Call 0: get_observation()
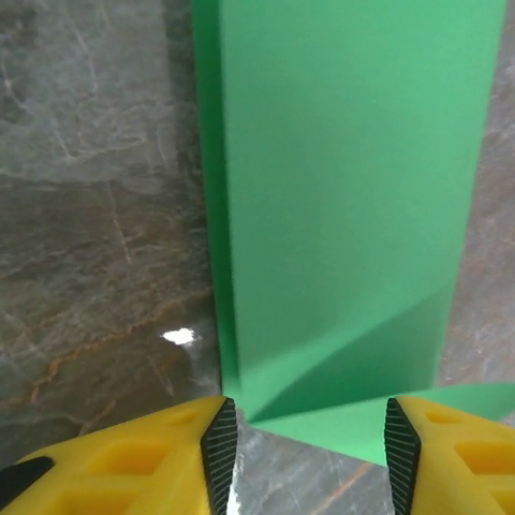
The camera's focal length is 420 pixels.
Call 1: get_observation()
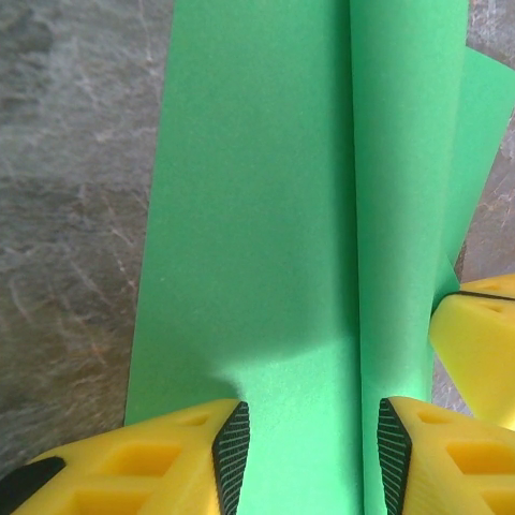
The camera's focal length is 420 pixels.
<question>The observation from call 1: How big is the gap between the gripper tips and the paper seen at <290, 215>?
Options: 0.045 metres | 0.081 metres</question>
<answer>0.045 metres</answer>
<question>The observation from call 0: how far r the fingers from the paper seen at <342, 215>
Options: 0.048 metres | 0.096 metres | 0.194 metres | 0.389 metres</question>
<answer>0.048 metres</answer>
